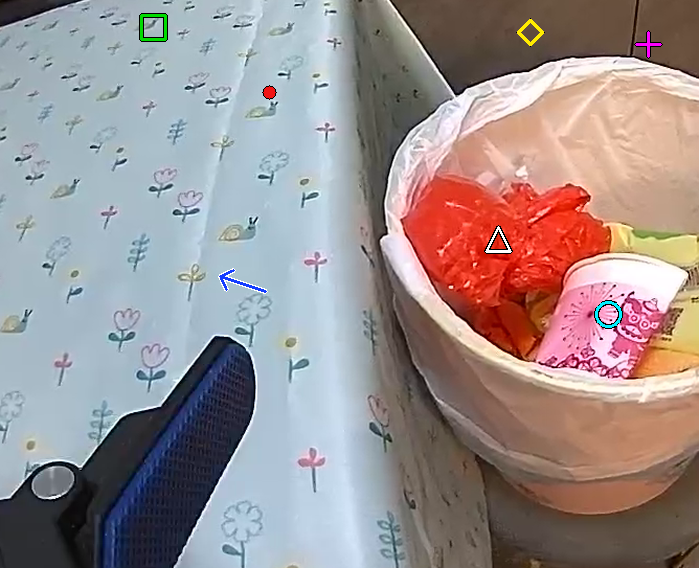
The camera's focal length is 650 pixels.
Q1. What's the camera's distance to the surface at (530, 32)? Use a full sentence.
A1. Measured from the camera, the surface at (530, 32) is 64 centimetres away.

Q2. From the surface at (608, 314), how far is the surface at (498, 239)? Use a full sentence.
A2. The straight-line distance between the surface at (608, 314) and the surface at (498, 239) is 7 centimetres.

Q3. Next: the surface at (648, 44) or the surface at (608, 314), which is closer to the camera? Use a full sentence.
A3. The surface at (648, 44) and the surface at (608, 314) differ in depth, and the closer of them is the surface at (608, 314).

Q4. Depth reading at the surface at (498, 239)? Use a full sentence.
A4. The distance between the lens and the surface at (498, 239) is 34 centimetres.

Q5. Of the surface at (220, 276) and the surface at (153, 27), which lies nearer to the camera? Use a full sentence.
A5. The nearer to the camera, of the surface at (220, 276) and the surface at (153, 27), is the surface at (220, 276).

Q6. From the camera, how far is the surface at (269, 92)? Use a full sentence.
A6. In camera coordinates, the surface at (269, 92) has a depth of 40 centimetres.

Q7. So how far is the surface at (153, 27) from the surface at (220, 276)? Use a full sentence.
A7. Measured point to point, the surface at (153, 27) and the surface at (220, 276) are 29 centimetres apart.

